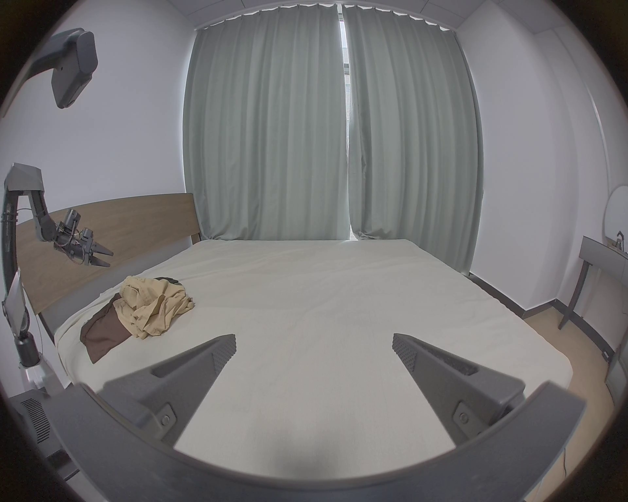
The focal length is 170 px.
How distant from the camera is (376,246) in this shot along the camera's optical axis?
48.99 inches

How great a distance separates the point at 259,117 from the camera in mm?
1163

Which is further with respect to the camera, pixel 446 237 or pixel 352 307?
pixel 446 237

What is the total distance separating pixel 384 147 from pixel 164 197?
178.3 cm

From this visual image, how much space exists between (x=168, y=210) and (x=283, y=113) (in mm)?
1220

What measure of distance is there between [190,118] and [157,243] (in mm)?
1176

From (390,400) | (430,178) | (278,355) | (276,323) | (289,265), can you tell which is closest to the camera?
(390,400)

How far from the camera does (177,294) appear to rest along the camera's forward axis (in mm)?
528

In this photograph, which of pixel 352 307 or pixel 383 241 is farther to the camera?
pixel 383 241

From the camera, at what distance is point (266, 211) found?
142.2 centimetres

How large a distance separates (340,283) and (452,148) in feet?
5.090

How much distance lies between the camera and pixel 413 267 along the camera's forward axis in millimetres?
856

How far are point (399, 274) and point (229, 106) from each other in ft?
6.035

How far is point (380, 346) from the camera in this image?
0.390 meters

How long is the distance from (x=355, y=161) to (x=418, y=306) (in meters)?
1.151

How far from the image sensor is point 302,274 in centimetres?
81.2

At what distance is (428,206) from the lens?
1.312 meters

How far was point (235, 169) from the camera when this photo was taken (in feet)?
4.298

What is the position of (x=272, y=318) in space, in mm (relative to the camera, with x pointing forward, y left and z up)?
(514, 133, -213)

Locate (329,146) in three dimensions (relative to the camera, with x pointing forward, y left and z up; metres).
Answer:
(1.216, -0.120, 0.838)

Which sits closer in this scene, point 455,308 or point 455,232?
point 455,308

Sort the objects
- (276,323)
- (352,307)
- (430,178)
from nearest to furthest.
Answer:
(276,323) < (352,307) < (430,178)

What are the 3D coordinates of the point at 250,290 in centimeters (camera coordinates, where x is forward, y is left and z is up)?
(67.5, 26.6, -16.3)
